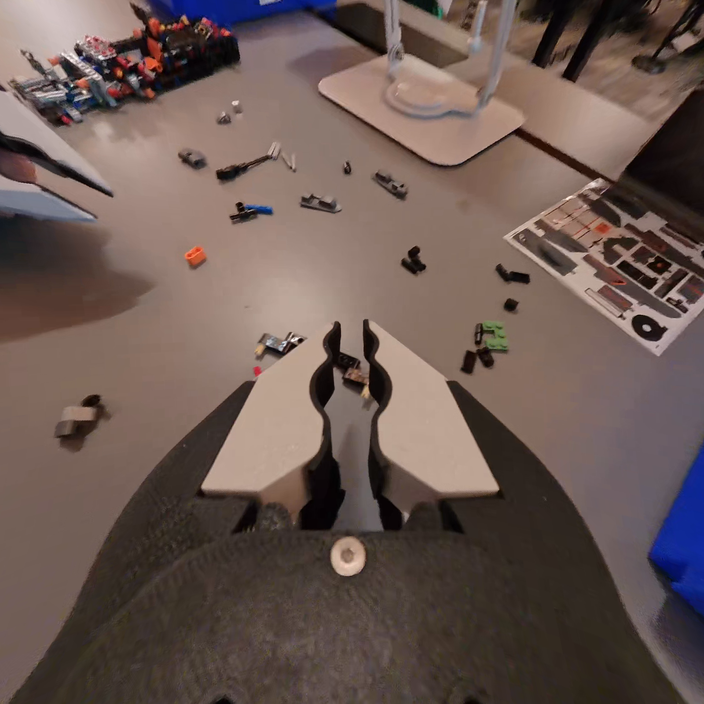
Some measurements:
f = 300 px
As for point column 201, row 512 and point column 117, row 408, the farther away is point column 117, row 408.
The estimated depth of point column 166, row 442 from the camera is 17.9 cm.
The z-distance from the camera to point column 225, row 371 is 20.2 cm.
The distance from the camera to point column 695, row 15 comes out to 239.3 cm.
The z-distance from the camera to point column 470, row 475 is 6.7 cm.
The Euclidean distance from point column 226, row 0 to point column 470, row 475 measures 67.7 cm.
Straight-line distance, point column 225, row 371 to point column 201, row 512: 15.5 cm.
Going straight from point column 695, row 15 to point column 166, row 442 covers 458.4 cm.
